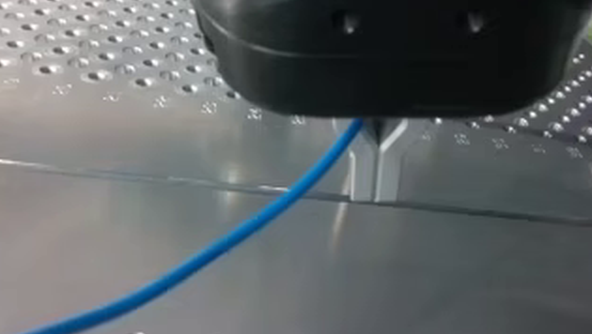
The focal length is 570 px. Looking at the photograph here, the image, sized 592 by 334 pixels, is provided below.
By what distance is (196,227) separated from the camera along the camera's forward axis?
191 mm

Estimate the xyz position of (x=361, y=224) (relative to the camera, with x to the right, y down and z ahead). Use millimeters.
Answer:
(24, 21, 206)

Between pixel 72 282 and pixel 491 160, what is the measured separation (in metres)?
0.183

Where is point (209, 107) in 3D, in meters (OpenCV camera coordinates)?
(-0.038, -0.026, 0.254)

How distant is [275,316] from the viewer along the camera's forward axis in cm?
16.6

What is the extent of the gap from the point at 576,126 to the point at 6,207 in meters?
0.271

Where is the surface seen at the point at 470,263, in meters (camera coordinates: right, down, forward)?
(0.062, 0.034, 0.198)

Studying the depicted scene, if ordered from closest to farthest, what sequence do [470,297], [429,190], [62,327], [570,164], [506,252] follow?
[62,327] → [470,297] → [506,252] → [429,190] → [570,164]

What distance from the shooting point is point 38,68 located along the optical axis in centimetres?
25.6

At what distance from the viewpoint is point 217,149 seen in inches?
9.05

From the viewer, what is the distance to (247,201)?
0.206m

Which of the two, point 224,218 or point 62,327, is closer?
point 62,327

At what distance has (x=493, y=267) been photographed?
199mm

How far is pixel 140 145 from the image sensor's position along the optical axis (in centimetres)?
22.3

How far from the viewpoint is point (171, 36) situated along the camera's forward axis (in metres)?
0.307

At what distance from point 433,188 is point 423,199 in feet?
0.034

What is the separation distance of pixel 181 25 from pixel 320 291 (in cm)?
20.1

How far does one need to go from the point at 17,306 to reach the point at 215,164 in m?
0.087

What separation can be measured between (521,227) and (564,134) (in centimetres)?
9.9

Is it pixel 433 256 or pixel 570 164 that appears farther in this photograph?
pixel 570 164

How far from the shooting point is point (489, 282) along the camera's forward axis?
0.630 ft

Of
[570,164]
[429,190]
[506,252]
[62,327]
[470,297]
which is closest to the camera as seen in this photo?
[62,327]

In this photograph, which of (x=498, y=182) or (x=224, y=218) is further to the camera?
(x=498, y=182)
